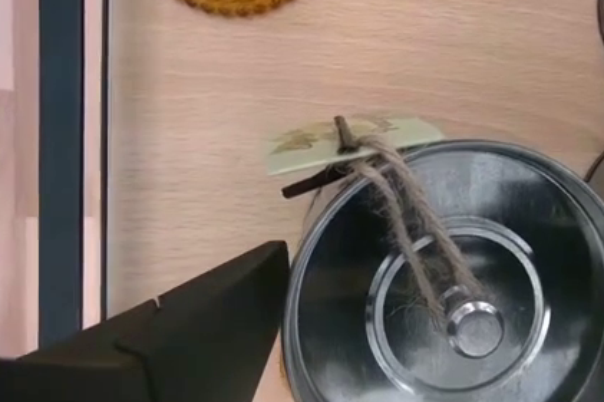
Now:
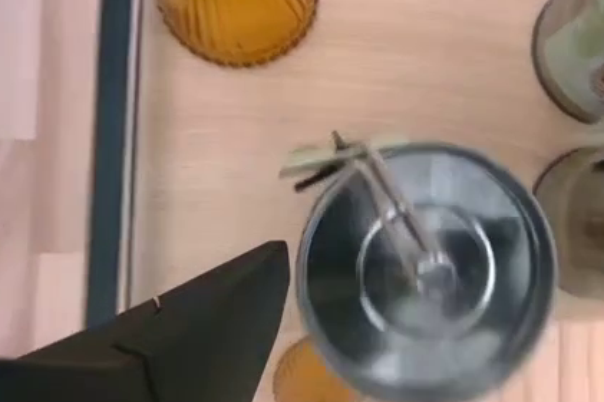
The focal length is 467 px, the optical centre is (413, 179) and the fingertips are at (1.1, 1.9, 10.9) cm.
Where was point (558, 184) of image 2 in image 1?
out of view
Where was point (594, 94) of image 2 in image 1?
out of view
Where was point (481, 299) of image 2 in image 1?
[530, 350]
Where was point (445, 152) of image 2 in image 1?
[492, 153]
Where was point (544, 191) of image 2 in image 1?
[599, 182]
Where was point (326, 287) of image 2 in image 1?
[322, 328]
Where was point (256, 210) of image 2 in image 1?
[249, 193]
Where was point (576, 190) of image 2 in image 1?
out of view
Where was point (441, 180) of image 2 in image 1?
[484, 189]
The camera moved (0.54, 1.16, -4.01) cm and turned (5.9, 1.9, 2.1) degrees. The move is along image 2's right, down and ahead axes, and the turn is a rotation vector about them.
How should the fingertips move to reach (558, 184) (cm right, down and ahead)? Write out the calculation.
Match in image 1: out of view, so can't triangulate
Depth ≈ 21.6 cm
Right of the camera = (x - centre x) * depth / focal length = (558 - 413) * 21.6 / 467 = 6.7 cm
Down from the camera = (y - centre y) * depth / focal length = (184 - 179) * 21.6 / 467 = 0.2 cm
From the fingertips = (right, down, depth) - fingertips = (6.7, 0.2, 21.6) - (1.1, 1.9, 10.9) = (5.6, -1.7, 10.7) cm
Between the fingers? no
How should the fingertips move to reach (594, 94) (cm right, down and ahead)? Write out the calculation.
Match in image 1: out of view, so can't triangulate
Depth ≈ 21.2 cm
Right of the camera = (x - centre x) * depth / focal length = (594 - 413) * 21.2 / 467 = 8.2 cm
Down from the camera = (y - centre y) * depth / focal length = (94 - 179) * 21.2 / 467 = -3.9 cm
From the fingertips = (right, down, depth) - fingertips = (8.2, -3.9, 21.2) - (1.1, 1.9, 10.9) = (7.1, -5.8, 10.3) cm
Between the fingers? no
